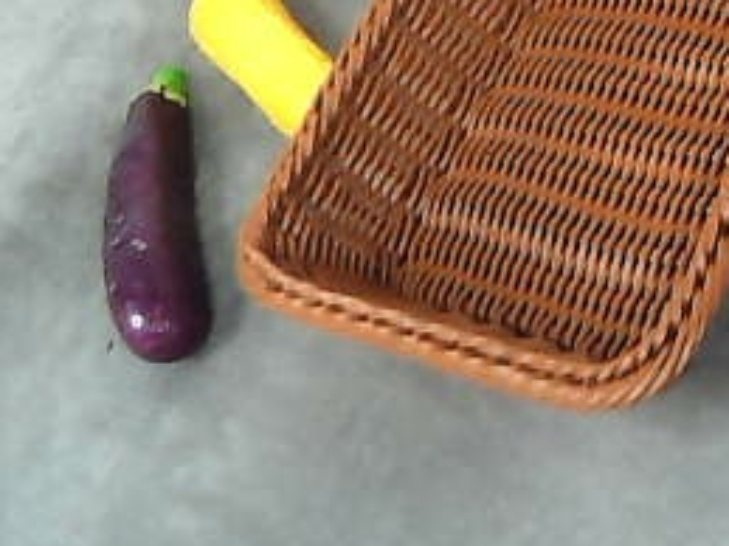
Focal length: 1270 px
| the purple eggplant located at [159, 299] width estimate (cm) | 3.9 |
